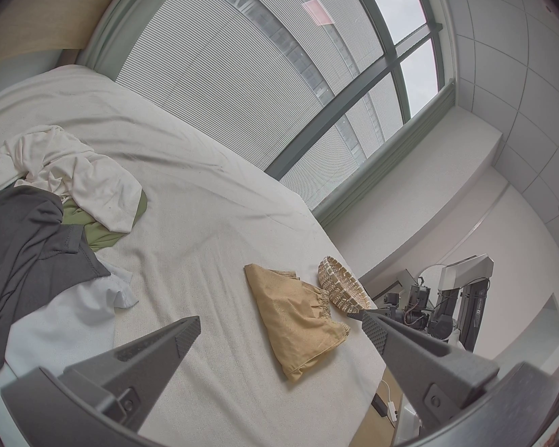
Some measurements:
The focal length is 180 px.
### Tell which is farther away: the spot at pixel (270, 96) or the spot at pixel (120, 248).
I'd go with the spot at pixel (270, 96).

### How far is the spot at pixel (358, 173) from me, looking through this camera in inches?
Depth: 70.5 inches.

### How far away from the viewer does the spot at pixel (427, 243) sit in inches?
The depth is 78.4 inches.

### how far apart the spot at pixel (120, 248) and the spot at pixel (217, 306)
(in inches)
Roughly 7.5 inches.

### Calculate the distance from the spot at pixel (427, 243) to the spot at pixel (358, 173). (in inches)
Around 57.8 inches.

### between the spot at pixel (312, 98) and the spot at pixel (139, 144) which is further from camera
The spot at pixel (312, 98) is further.

